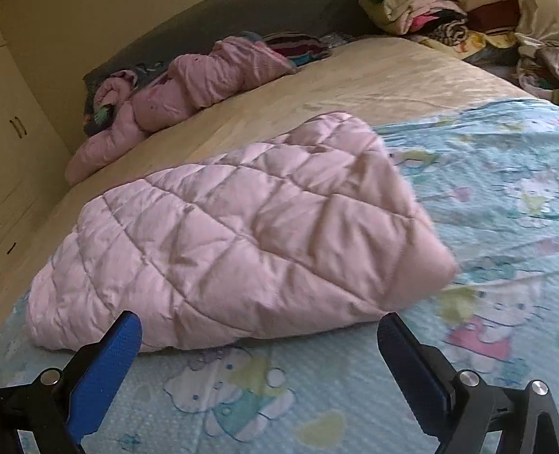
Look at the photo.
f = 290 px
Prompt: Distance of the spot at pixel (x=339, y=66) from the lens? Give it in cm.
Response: about 99.4cm

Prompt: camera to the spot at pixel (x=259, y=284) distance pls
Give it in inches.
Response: about 8.5in

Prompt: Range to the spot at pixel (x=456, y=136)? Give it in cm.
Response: about 38.6cm

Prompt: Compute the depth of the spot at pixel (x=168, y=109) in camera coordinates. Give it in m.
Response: about 1.238m

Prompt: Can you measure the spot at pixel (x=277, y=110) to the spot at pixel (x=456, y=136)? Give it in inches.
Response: about 20.8in

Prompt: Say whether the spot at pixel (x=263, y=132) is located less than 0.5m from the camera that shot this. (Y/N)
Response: N

